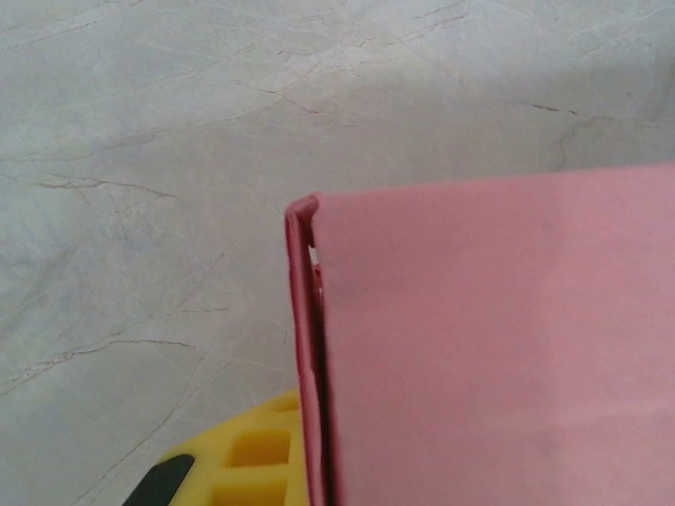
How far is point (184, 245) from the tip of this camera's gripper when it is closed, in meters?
0.09

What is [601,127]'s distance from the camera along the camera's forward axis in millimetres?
161

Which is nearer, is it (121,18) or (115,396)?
(115,396)

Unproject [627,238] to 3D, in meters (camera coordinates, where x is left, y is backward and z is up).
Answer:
(-0.032, -0.044, 0.002)

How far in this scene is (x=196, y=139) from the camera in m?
0.16

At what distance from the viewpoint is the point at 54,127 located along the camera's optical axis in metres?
0.16

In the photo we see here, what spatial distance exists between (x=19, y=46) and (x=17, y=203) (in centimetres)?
6.7

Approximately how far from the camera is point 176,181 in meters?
0.15

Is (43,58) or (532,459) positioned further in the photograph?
(43,58)

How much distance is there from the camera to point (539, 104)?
0.16 metres

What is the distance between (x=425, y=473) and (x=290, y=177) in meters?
0.13

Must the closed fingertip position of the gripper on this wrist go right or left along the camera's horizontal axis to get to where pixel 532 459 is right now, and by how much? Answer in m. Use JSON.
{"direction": "right", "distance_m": 0.019}

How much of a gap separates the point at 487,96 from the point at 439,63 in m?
0.02

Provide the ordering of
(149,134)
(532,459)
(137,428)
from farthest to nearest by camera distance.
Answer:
1. (149,134)
2. (137,428)
3. (532,459)

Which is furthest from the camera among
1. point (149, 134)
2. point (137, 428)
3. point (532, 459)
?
point (149, 134)

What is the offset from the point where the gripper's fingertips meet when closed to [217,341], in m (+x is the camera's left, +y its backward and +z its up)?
(0.040, -0.049, 0.005)

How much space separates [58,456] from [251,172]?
11.5 centimetres

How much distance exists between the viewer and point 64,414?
13.6 cm

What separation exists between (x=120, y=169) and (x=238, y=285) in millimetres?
64

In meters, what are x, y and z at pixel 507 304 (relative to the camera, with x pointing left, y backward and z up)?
(-0.018, -0.042, -0.005)

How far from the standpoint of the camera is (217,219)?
15.1cm

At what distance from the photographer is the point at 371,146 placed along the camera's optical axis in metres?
0.16

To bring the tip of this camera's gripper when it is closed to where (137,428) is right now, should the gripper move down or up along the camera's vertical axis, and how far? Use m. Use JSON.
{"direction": "down", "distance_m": 0.022}

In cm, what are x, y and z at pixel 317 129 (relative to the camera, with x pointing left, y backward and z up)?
(0.5, -15.9, 4.8)

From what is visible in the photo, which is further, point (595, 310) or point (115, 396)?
point (115, 396)

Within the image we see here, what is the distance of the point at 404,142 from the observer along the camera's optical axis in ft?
0.52

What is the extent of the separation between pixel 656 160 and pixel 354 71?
122 millimetres
